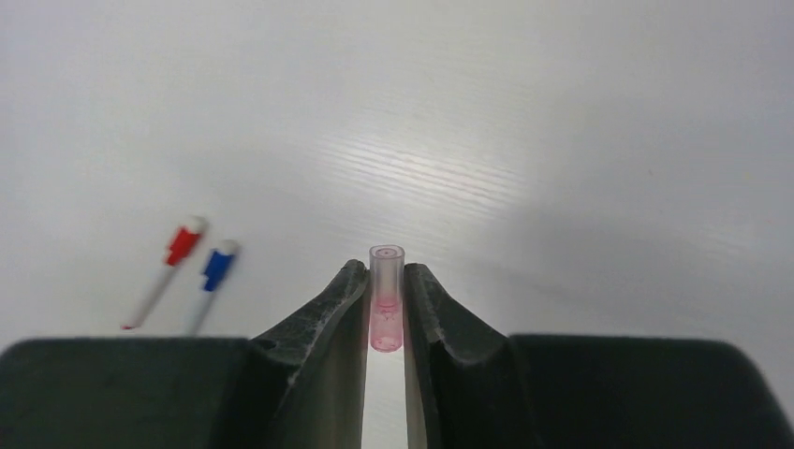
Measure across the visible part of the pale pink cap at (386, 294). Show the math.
Actual span ≈ 4.0 cm
Edge pixels: (386, 352), (387, 245)
Span in pixels = √((387 − 386)² + (352 − 245)²) = 107 px
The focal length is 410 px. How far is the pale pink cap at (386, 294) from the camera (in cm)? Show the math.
Distance from the camera = focal length × actual span / span in pixels = 410 × 4.0 / 107 = 15.3 cm
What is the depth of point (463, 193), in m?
0.258
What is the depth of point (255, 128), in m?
0.298
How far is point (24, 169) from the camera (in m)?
0.361
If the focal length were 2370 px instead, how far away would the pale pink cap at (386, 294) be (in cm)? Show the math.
Distance from the camera = focal length × actual span / span in pixels = 2370 × 4.0 / 107 = 88.6 cm
